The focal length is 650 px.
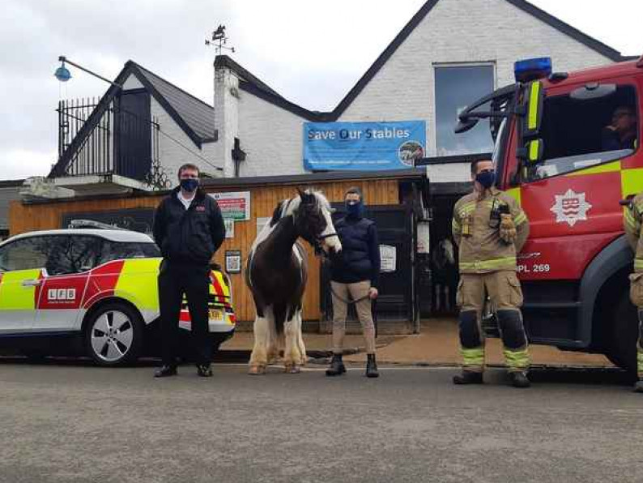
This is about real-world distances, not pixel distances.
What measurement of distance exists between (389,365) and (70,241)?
4.23 m

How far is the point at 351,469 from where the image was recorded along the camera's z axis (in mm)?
3081

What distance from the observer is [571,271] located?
548 centimetres

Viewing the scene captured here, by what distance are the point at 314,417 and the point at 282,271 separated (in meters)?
2.94

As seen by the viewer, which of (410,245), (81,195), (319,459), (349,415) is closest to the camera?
(319,459)

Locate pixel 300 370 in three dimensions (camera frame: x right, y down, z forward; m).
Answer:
(-0.23, 1.39, 6.99)

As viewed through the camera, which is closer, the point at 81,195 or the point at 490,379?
the point at 490,379

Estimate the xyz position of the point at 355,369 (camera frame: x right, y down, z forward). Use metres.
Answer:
(0.39, 1.43, 7.27)

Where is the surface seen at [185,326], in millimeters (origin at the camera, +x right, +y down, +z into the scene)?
(-1565, 973, 7495)

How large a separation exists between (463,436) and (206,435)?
148 cm

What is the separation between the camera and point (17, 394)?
5.33m

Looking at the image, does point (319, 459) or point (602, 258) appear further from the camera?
point (602, 258)

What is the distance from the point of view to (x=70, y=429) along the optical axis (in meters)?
4.00

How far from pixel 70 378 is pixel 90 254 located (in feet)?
6.86

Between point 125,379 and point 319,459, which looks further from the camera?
point 125,379

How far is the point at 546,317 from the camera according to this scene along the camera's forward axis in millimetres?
5624

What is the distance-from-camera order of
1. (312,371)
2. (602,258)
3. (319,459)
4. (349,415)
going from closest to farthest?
1. (319,459)
2. (349,415)
3. (602,258)
4. (312,371)

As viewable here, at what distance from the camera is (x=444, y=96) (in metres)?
15.3

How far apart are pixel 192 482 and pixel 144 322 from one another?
4.72 metres

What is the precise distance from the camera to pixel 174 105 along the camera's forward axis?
17.3m

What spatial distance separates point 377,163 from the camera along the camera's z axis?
15.4 m

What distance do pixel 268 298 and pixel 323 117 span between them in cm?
955

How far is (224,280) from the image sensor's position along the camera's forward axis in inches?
318
